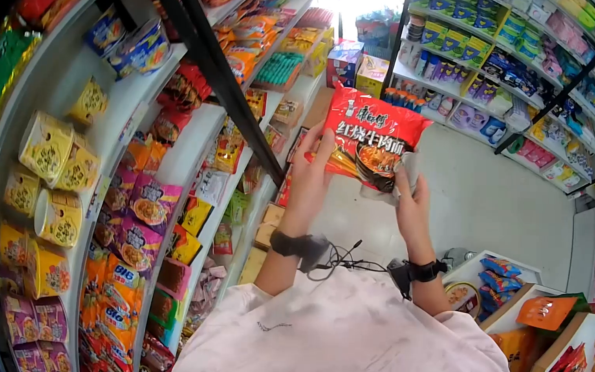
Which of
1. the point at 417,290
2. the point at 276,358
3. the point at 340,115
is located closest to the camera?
the point at 276,358

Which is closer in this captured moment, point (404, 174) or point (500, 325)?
point (404, 174)

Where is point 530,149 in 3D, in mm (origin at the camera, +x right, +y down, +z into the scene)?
(1942, -359, 1305)

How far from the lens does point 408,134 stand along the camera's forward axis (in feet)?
1.128

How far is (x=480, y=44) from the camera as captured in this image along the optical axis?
35.65 inches

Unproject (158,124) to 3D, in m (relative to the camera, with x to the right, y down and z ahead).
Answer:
(-0.511, -0.229, 0.757)

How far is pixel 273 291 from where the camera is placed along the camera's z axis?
394 millimetres

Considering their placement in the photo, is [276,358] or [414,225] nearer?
[276,358]

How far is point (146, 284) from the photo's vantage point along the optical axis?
0.599m

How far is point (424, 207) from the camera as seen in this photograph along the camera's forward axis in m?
0.353

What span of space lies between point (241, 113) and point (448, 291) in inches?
45.67

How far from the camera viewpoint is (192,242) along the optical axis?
3.081 ft

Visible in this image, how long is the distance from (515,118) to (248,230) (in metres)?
1.883

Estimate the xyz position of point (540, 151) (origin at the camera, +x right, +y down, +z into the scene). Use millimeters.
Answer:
(2068, -354, 1265)

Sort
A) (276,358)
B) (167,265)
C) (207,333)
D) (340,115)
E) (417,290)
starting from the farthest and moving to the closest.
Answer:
(167,265), (417,290), (340,115), (207,333), (276,358)

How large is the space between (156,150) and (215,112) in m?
0.236

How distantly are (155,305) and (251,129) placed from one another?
85.5cm

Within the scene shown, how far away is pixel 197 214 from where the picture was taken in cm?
95.3

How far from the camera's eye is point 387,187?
1.217 feet

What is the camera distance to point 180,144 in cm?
74.5

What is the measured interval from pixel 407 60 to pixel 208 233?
1.668 m

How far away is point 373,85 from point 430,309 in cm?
162.6
